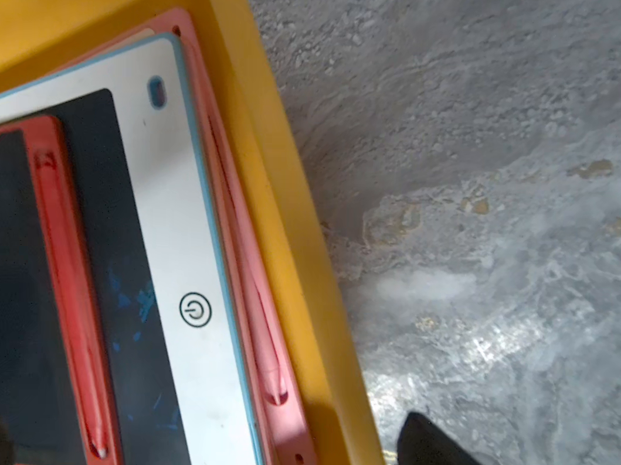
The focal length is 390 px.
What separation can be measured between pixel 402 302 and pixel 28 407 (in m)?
0.162

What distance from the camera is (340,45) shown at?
15.5cm

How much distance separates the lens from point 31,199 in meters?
0.132

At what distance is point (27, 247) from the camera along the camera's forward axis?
136mm

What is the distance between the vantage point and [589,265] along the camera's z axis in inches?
6.44

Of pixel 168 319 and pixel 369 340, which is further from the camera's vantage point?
pixel 369 340

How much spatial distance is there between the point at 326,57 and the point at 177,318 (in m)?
0.108

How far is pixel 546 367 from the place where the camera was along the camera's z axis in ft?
0.557

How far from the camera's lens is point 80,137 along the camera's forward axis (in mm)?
128

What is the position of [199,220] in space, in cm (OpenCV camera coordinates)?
(-3.8, -0.4, 13.0)

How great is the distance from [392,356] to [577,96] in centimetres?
10.5

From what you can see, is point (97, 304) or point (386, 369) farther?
point (386, 369)

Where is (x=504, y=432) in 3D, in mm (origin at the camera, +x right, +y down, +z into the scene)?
(69, 70, 174)

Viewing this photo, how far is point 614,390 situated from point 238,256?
138 millimetres

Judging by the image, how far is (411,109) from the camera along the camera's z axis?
15.7 cm

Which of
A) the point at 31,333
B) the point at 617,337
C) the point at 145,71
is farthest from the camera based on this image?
the point at 617,337

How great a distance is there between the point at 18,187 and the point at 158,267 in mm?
66

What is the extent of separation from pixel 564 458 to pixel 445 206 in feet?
0.315

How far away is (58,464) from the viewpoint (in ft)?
0.495

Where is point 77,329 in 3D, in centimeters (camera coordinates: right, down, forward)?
(-9.1, 3.6, 13.9)

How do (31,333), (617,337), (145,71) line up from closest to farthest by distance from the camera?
(145,71) → (31,333) → (617,337)

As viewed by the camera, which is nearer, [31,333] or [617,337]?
[31,333]

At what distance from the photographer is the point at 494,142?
158 mm
